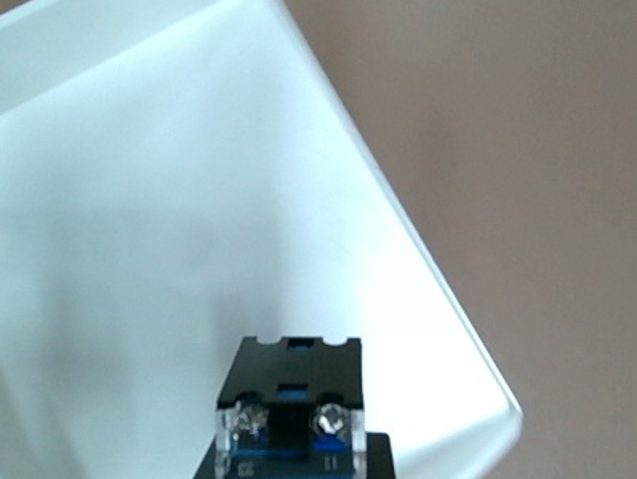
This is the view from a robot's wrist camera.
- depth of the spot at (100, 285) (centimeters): 30.5
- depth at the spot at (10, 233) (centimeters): 30.9
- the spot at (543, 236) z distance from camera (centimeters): 44.0
